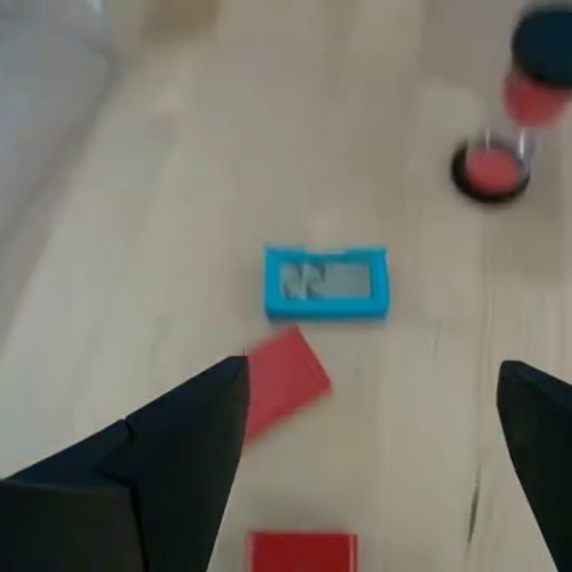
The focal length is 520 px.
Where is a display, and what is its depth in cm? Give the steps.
Pixel: (323, 282)
Opposite edges: (264, 283), (388, 283)
Span in the image = 388 − 264 = 124 px
Actual span ≈ 6.2 cm
Depth = focal length × actual span ÷ span in the image = 520 × 6.2 ÷ 124 = 26.0 cm
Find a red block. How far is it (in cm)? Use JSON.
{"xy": [285, 378], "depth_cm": 23.8}
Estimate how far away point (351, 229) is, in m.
0.289
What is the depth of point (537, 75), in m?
0.212
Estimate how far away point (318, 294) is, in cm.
26.0
